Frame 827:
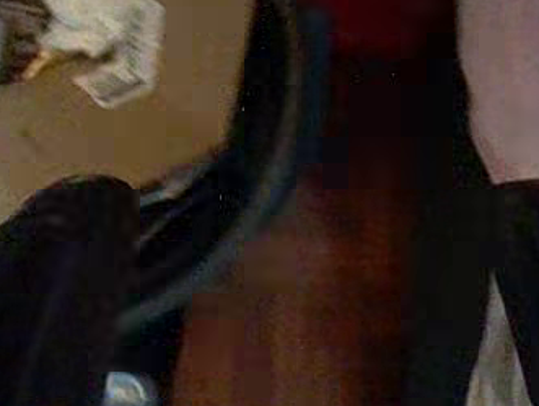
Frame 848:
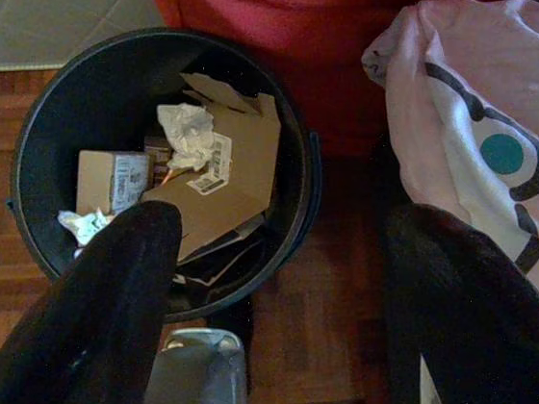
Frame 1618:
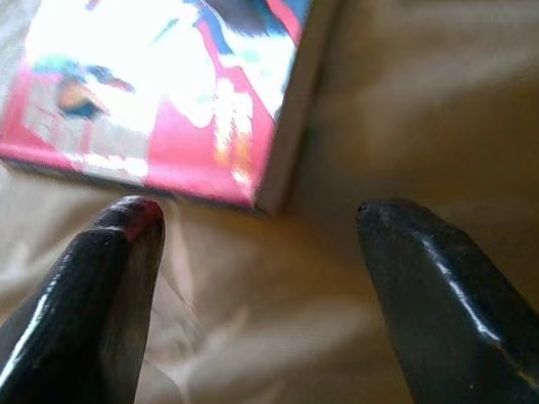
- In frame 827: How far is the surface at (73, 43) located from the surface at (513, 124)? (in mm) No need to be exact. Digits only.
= 331
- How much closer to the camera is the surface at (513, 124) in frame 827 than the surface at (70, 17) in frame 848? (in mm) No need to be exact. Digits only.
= 301
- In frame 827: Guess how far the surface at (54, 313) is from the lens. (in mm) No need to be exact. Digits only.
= 69
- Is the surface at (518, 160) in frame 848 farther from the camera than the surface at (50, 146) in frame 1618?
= Yep.
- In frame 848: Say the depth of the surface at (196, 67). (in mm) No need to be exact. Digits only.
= 437
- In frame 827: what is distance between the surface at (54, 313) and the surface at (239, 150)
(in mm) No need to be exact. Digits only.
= 325
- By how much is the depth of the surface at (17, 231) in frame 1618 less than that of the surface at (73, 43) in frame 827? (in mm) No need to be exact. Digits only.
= 282
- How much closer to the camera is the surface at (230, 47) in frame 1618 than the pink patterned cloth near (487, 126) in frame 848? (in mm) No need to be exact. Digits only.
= 126
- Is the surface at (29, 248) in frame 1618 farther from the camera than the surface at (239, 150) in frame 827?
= Nope.
